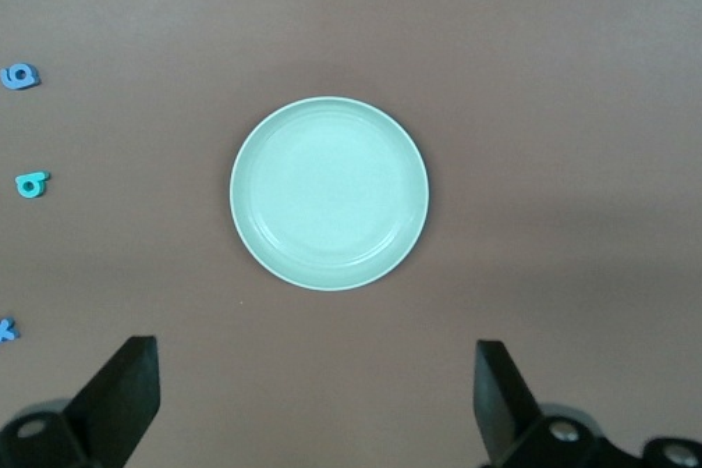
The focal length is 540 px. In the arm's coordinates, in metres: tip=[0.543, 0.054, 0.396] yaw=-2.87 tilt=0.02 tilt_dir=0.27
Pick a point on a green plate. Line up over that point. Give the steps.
Green plate: pixel (330, 177)
Spot straight below the gripper: (350, 168)
Error right in the picture ≈ -0.020 m
Error up in the picture ≈ -0.009 m
Picture right, in the arm's axes = (cos(yaw), sin(yaw)) = (cos(-2.87), sin(-2.87)) = (-0.963, -0.268)
Picture up, in the arm's axes = (-sin(yaw), cos(yaw)) = (0.268, -0.963)
Move = error right × picture right + error up × picture up = -0.020 × (-0.963, -0.268) + (-0.009) × (0.268, -0.963) = (0.017, 0.014) m
Target = tip + move = (0.543, 0.054) + (0.017, 0.014) = (0.560, 0.068) m
Length of the move = √(0.017² + 0.014²) = 0.022 m
Lined up before the move (within 0.02 m)? 0.022 ≥ 0.02, so no
